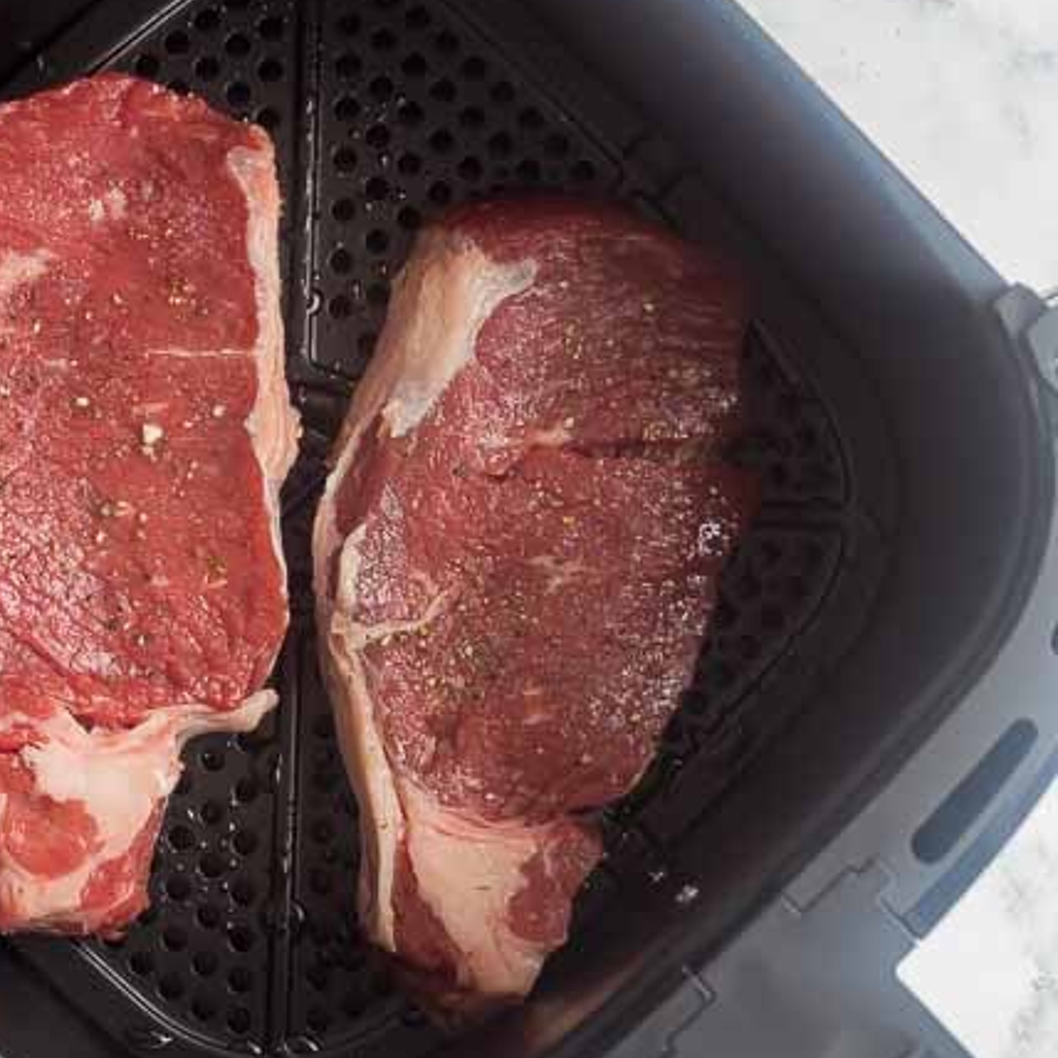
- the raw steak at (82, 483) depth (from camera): 63.1 centimeters
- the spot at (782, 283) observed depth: 65.0 centimeters
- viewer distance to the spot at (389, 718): 63.4 centimeters
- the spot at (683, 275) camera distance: 64.1 centimeters
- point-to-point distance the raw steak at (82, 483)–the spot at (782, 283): 16.1 centimeters
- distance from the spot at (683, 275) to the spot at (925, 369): 5.6 centimeters
